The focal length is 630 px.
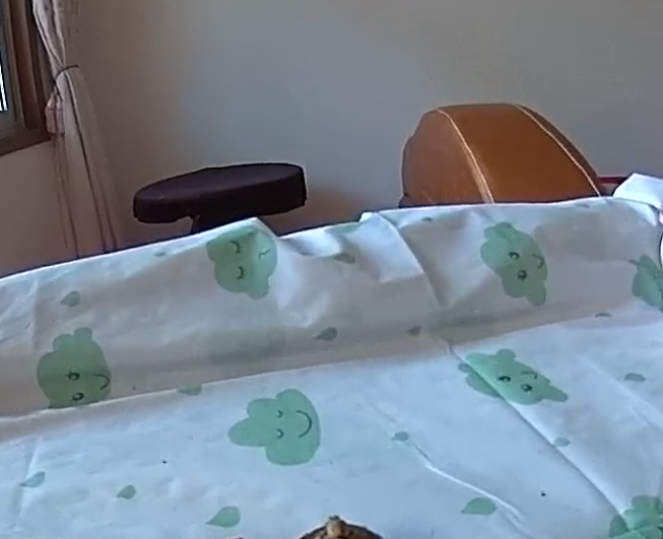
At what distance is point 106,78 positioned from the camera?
7.778 ft

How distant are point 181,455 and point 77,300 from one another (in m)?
0.137

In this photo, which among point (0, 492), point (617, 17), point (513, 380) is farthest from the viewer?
point (617, 17)

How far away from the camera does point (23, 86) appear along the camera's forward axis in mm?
2035

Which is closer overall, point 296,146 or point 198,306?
point 198,306

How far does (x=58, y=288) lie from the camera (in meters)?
0.362

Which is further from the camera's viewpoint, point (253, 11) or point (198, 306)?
point (253, 11)

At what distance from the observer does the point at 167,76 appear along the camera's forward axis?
93.97 inches

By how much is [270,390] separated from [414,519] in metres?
0.131

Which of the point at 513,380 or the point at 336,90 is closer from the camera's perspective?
the point at 513,380

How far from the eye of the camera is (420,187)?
1.903 meters

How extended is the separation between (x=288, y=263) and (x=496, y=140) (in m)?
1.094

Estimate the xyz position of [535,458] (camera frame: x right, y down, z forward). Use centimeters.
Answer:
(8.9, 7.8, 24.8)

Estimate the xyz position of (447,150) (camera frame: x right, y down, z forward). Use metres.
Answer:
(0.279, -0.302, 1.505)

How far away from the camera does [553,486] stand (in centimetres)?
22.8

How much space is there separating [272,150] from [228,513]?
7.628 feet

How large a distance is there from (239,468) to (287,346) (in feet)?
0.342

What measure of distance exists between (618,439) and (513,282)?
0.150 m

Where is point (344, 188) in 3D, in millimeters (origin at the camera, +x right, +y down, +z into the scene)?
(52, -333, 2520)

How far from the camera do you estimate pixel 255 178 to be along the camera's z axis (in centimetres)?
207.1

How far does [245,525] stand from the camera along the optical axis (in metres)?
0.223

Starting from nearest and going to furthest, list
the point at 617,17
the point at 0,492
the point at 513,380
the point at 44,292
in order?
1. the point at 0,492
2. the point at 513,380
3. the point at 44,292
4. the point at 617,17

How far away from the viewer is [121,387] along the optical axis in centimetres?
33.0
